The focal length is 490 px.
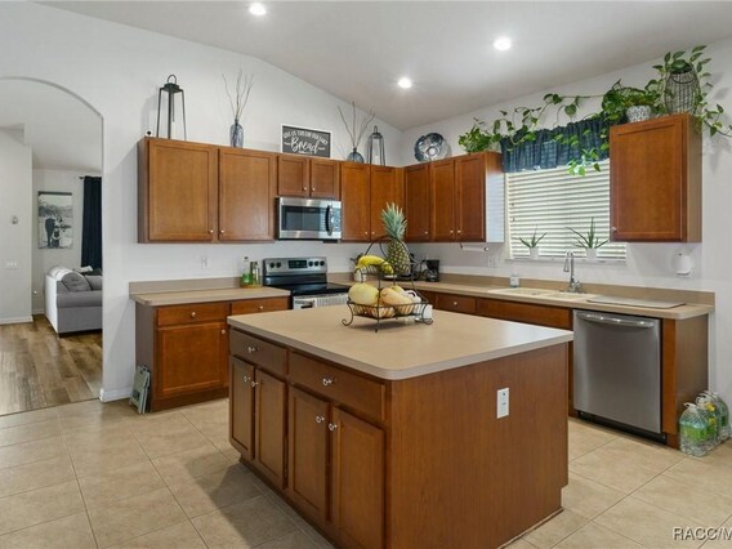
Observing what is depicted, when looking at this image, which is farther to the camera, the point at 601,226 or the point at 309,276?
the point at 309,276

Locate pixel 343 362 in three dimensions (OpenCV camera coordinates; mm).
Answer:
(-86, 334, 1853)

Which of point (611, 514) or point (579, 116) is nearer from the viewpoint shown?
point (611, 514)

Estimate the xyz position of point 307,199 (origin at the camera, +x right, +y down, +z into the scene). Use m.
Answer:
(-0.59, -0.75, 4.86)

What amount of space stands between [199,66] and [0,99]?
3.25 metres

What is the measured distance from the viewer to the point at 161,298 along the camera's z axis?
12.8 ft

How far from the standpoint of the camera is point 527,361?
2154 mm

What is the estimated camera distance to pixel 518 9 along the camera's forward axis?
131 inches

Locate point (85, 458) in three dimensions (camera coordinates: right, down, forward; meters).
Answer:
(-1.75, 1.14, 3.01)

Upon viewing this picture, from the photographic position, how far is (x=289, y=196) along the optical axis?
4735 millimetres

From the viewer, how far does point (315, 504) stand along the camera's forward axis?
2140 millimetres

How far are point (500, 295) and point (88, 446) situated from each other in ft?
10.7

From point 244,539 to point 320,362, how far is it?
0.91 meters

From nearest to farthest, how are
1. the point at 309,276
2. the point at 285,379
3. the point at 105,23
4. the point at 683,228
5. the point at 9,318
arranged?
the point at 285,379
the point at 683,228
the point at 105,23
the point at 309,276
the point at 9,318

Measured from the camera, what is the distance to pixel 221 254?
4.67m

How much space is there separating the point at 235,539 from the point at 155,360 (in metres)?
1.97

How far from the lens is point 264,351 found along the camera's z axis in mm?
2474

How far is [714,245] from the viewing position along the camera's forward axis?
3463 mm

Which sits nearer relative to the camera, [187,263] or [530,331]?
[530,331]

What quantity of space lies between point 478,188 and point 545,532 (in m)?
3.22

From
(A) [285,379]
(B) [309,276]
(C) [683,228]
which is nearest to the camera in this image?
(A) [285,379]

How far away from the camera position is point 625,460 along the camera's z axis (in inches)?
120

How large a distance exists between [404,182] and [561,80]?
193cm
